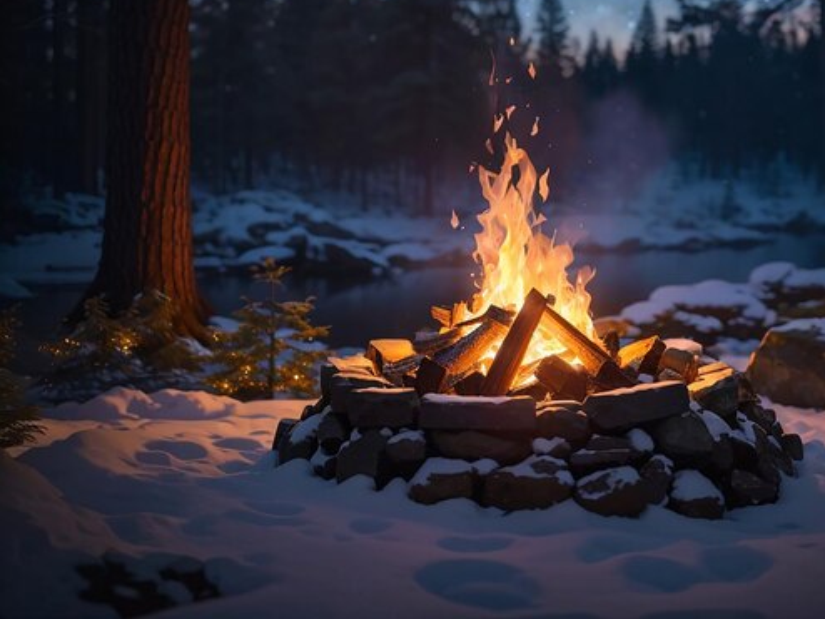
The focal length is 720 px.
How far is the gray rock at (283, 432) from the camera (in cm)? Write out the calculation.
Edges: (292, 418), (272, 450)
Physical span ≈ 26.5 cm
Span in pixels = √((292 − 272)² + (450 − 418)²) = 38 px
Distance = focal length × physical span ÷ span in pixels = 720 × 26.5 ÷ 38 = 502.1 cm
